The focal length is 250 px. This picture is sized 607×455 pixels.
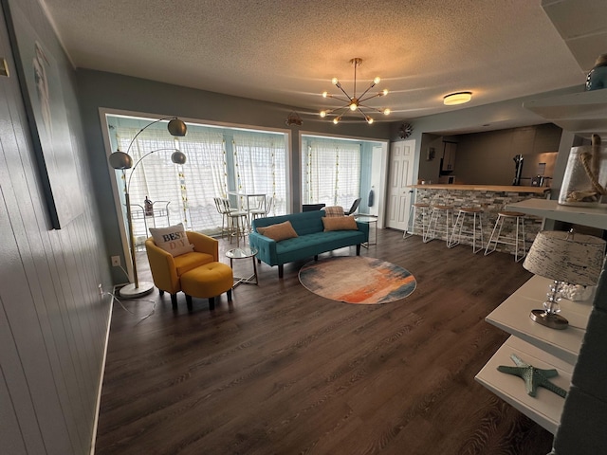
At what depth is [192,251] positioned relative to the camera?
10.4ft

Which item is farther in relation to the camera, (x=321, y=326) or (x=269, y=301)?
(x=269, y=301)

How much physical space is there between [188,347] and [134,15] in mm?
2700

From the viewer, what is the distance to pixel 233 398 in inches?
65.7

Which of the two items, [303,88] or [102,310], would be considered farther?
[303,88]

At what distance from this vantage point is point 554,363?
1379 mm

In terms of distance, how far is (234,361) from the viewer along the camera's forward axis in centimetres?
199

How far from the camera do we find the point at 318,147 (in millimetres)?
7027

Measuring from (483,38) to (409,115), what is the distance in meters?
3.18

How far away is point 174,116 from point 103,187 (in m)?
1.33

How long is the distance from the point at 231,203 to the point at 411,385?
5.47 metres

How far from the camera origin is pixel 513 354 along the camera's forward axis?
1.46 meters

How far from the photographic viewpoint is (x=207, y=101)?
373 centimetres

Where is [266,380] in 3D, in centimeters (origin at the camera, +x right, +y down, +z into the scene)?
(-27, 111, 181)

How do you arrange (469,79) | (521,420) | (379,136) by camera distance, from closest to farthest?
(521,420) → (469,79) → (379,136)

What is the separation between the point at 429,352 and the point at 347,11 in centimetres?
275

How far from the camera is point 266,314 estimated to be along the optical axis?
2.64 meters

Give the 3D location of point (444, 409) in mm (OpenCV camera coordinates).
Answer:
(903, 1164, 1595)

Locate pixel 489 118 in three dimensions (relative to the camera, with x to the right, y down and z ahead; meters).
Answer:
(3.36, -1.96, 4.48)

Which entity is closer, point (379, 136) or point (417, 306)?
point (417, 306)

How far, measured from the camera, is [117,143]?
15.5ft

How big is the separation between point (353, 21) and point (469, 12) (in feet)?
2.84

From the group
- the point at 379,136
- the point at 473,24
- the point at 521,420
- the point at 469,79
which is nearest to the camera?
the point at 521,420
